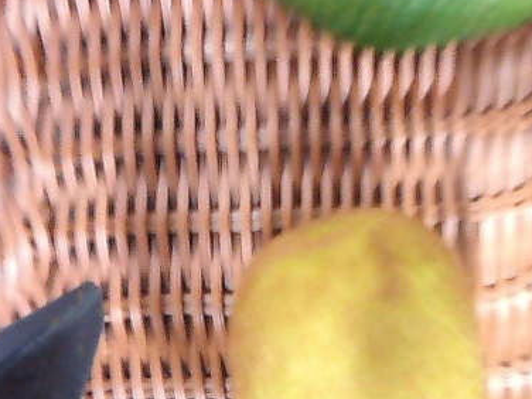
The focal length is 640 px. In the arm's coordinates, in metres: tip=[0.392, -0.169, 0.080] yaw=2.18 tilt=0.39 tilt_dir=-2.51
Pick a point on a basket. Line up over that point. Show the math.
Basket: at (112, 116)
Where the gripper would land: (347, 297)
Gap right in the picture ≈ -0.061 m
Gap up in the picture ≈ 0.038 m
Picture right, in the arm's axes = (cos(yaw), sin(yaw)) = (cos(2.18), sin(2.18)) = (-0.572, 0.820)
Picture up, in the arm's axes = (-sin(yaw), cos(yaw)) = (-0.820, -0.572)
Move = gap right · picture right + gap up · picture up = -0.061 · (-0.572, 0.820) + 0.038 · (-0.820, -0.572) = (0.004, -0.072) m
New position = tip + move = (0.392, -0.169) + (0.004, -0.072) = (0.396, -0.241) m
Distance to move = √(0.004² + (-0.072)²) = 0.072 m
Lined up to begin with (within 0.02 m)? 0.072 ≥ 0.02, so no
